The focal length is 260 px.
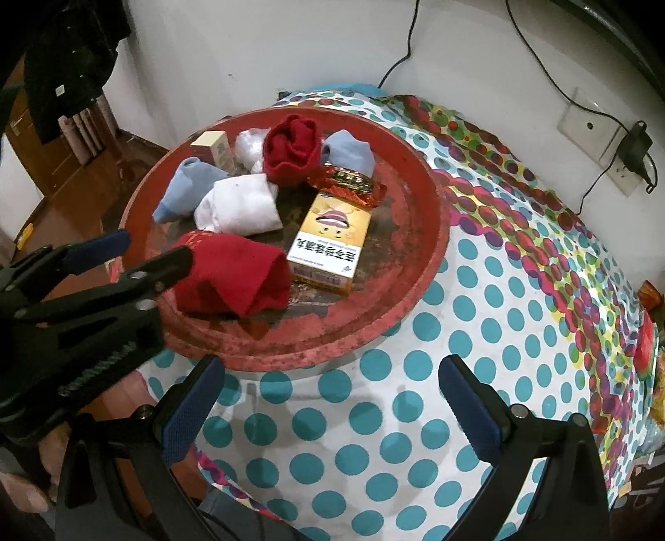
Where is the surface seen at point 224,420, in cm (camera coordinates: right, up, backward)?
(-7.9, -10.2, -15.7)

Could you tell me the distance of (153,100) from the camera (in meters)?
0.78

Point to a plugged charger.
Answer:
[634,147]

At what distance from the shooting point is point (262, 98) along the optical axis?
1.663 feet

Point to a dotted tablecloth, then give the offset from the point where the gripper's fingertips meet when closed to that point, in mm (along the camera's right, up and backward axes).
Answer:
[498, 333], offset (151, -10, -66)

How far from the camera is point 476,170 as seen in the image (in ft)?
0.98

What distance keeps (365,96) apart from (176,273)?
38.7cm

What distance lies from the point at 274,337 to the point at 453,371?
13.4 centimetres

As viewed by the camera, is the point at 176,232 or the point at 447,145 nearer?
the point at 176,232

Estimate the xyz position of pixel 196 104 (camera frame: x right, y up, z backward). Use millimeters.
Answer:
(-489, 642, -661)

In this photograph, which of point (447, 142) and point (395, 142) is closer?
point (395, 142)

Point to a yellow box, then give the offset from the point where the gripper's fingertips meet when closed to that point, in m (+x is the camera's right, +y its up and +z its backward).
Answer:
(330, 246), offset (-0.002, 0.064, -0.061)

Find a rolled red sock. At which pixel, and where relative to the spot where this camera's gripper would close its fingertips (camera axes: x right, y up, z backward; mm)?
(293,152), offset (-32, 140, -54)

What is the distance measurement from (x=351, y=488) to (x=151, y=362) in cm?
18.7

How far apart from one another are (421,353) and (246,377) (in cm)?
13.5

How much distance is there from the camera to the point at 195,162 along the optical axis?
0.19 m

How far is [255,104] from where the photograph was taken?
1.762 ft

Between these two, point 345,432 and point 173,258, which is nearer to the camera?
point 173,258

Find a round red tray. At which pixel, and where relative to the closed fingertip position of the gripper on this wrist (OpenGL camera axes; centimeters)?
(436,225), offset (9.0, 8.6, -7.6)

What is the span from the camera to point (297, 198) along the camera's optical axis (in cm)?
25.2

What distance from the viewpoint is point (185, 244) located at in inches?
6.48

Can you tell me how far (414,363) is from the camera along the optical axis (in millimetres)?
183
